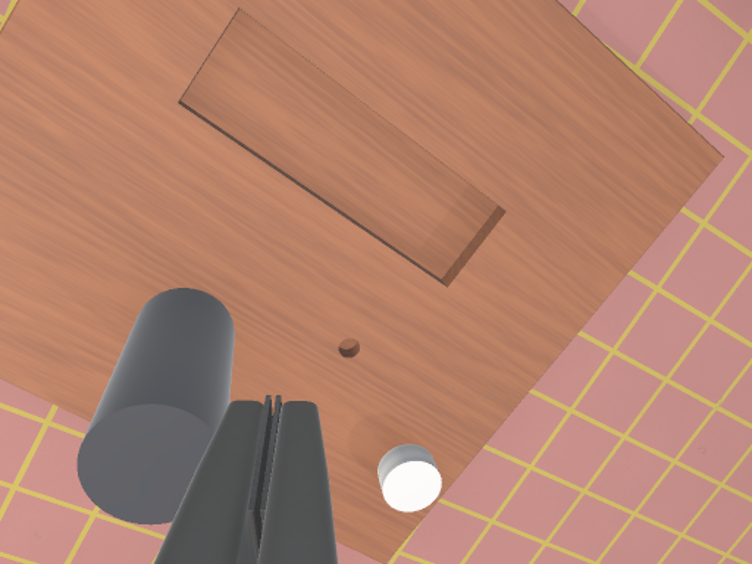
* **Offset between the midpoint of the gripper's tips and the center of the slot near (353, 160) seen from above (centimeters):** 3.2
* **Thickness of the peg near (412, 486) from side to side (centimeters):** 1.6
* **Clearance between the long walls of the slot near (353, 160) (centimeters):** 2.4
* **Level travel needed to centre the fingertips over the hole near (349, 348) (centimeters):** 3.0
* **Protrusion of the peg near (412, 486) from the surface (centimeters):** 0.8
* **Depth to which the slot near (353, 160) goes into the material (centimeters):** 0.6
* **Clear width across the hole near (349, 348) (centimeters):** 0.6
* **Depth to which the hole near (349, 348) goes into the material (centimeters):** 0.5
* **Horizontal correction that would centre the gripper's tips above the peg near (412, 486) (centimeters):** 7.0
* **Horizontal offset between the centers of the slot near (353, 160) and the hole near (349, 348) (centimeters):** 4.7
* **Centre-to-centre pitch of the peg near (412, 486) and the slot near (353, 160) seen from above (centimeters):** 8.7
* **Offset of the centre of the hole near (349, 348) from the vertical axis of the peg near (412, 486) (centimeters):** 4.1
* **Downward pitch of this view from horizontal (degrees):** 68
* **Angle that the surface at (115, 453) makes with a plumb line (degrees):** 90
